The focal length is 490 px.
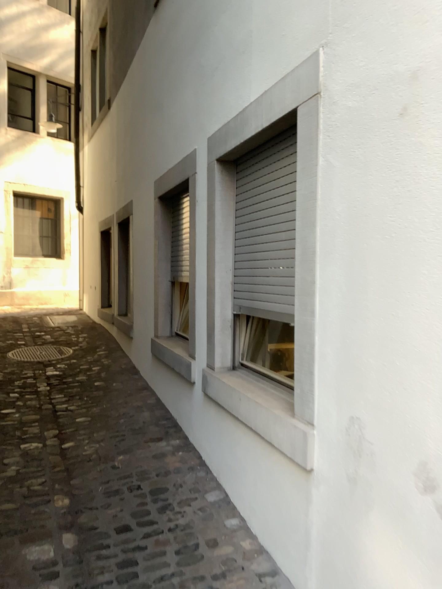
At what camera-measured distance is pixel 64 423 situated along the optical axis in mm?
3443

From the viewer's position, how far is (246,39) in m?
2.29

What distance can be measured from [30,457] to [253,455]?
58.3 inches

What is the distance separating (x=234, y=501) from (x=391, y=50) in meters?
2.04

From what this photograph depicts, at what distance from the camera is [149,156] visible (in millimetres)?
4281

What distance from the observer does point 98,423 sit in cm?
344

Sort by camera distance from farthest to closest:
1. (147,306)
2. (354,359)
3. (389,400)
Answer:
(147,306), (354,359), (389,400)

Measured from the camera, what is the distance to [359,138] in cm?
146

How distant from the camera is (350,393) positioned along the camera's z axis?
1521 millimetres

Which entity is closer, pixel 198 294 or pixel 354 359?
pixel 354 359

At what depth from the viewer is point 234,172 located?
2.67 m

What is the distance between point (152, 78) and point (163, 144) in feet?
2.80

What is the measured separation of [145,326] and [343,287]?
3091 mm

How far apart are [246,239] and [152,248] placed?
1790mm

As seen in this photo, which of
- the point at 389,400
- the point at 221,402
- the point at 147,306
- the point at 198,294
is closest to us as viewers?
the point at 389,400

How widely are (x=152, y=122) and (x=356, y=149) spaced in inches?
122

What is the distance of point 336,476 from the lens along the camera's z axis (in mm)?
1587

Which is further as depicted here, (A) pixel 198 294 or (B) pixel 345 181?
(A) pixel 198 294

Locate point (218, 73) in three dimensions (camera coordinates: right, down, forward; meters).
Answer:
(-0.02, -1.18, 2.65)

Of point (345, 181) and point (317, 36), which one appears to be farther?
point (317, 36)

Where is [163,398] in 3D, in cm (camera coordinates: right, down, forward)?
(-45, 80, 376)

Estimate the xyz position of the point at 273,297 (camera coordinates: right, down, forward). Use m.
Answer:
(0.24, 0.02, 2.25)

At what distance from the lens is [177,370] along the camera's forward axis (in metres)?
3.52
